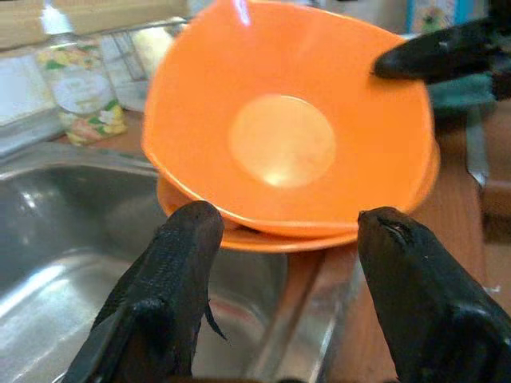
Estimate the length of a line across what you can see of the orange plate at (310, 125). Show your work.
Physical size ≈ 18.7 cm
Edges: (152, 84), (430, 157)
Apparent size = √((430 − 152)² + (157 − 84)²) = 287 px
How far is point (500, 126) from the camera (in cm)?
33.2
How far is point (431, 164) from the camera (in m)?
0.215
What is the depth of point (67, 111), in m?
0.395
